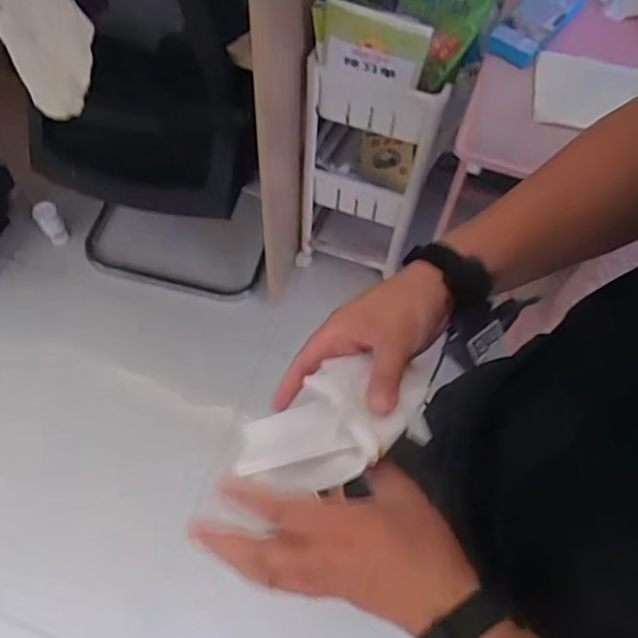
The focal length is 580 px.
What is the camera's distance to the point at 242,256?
67.19 inches

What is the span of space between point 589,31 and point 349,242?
2.490 ft

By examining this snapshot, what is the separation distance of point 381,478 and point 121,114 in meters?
0.990

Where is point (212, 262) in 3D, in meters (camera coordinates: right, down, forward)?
(-0.313, -0.167, 1.711)

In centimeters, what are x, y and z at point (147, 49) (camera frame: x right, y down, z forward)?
(-32.1, -50.5, 108.9)

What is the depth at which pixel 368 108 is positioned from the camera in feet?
3.951

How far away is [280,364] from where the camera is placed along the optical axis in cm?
181.3

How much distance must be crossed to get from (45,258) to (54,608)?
94.3 cm

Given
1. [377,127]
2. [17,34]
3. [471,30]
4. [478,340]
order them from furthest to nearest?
[377,127]
[471,30]
[17,34]
[478,340]

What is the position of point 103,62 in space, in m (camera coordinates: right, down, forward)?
(-0.401, -0.477, 1.086)

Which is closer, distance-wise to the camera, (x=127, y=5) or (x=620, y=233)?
(x=620, y=233)

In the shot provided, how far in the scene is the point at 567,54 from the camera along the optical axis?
105.2 cm

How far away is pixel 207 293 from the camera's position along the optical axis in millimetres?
1691

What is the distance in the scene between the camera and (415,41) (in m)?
1.002

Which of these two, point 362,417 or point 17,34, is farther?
point 17,34

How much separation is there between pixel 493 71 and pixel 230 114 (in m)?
0.506

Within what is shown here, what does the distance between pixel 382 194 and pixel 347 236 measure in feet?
0.774

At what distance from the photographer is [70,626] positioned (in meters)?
1.307

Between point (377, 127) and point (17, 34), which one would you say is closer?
point (17, 34)

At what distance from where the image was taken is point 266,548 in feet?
1.282

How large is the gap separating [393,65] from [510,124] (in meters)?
0.239

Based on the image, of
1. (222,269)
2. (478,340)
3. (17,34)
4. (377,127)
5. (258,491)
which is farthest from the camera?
(222,269)

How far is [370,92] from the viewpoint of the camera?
115.9 cm
